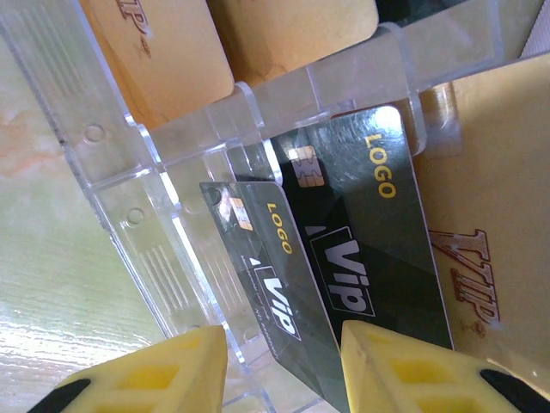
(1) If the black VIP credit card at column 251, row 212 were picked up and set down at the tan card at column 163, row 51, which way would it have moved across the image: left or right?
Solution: left
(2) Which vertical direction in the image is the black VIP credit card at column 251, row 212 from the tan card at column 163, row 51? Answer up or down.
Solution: down
